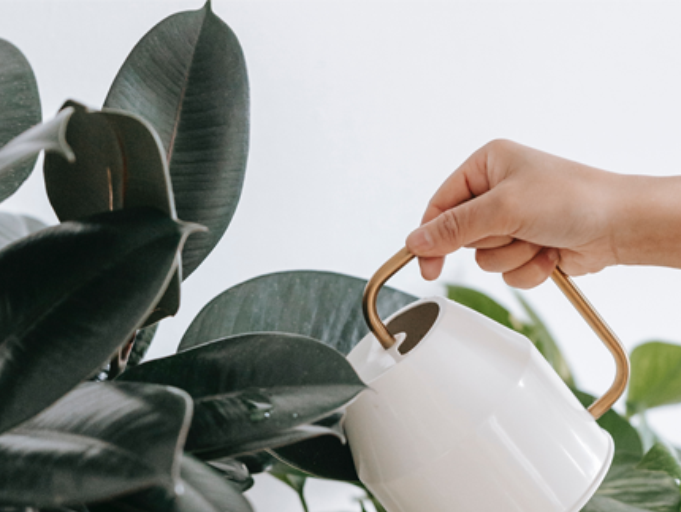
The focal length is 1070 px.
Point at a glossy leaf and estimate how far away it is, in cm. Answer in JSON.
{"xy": [254, 387], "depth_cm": 57.2}
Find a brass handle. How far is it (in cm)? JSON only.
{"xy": [558, 279], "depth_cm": 71.0}
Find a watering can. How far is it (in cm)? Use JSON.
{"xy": [461, 438], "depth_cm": 59.9}
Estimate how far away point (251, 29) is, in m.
0.916
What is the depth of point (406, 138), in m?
0.996
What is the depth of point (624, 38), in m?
1.059
